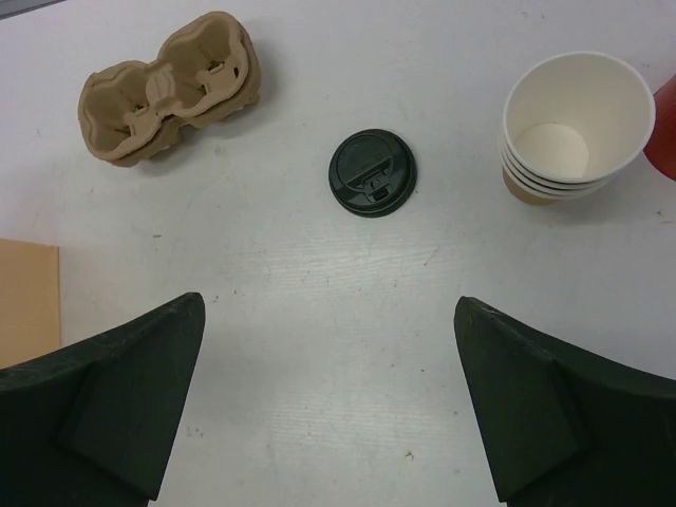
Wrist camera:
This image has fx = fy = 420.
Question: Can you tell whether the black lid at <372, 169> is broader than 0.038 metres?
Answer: Yes.

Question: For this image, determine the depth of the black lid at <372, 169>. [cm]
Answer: Approximately 41.6 centimetres.

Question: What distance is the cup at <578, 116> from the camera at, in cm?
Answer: Approximately 31.9 centimetres.

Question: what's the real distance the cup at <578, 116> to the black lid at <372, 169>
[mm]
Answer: Approximately 181 millimetres.

